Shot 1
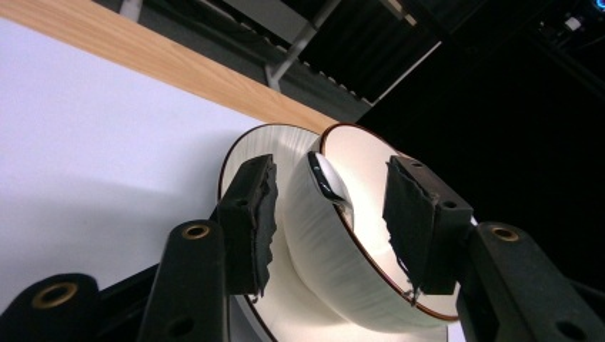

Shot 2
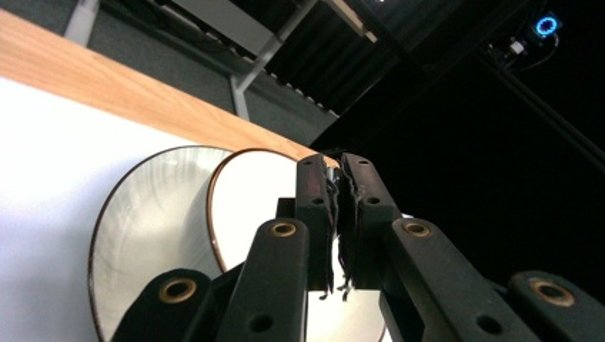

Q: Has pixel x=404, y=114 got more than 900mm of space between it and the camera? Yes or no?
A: yes
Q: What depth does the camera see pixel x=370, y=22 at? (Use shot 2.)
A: approx. 1079mm
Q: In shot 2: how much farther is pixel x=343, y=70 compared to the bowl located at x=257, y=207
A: approx. 2228mm
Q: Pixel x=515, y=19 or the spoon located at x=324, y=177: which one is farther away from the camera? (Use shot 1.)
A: pixel x=515, y=19
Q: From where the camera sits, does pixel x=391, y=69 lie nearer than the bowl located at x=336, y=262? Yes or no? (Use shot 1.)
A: no
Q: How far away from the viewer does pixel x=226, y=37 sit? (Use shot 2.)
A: approx. 1967mm
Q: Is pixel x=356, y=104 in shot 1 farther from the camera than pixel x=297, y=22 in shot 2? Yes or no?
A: yes
